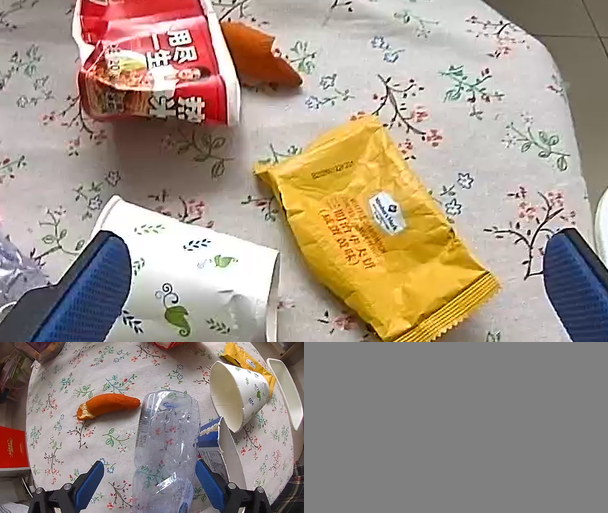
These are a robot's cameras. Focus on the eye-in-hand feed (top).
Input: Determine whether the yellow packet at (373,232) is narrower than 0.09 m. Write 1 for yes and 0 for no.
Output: 1
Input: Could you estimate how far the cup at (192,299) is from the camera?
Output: In camera coordinates, the cup at (192,299) has a depth of 0.187 m.
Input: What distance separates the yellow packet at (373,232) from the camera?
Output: The yellow packet at (373,232) is at a depth of 0.251 m.
